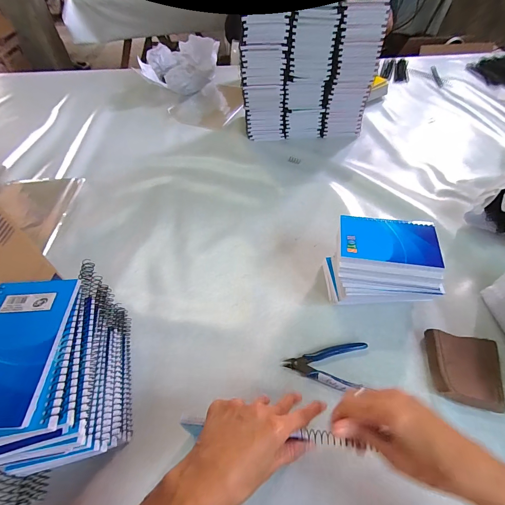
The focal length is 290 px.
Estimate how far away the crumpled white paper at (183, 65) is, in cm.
94.2
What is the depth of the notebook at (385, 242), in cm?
40.9
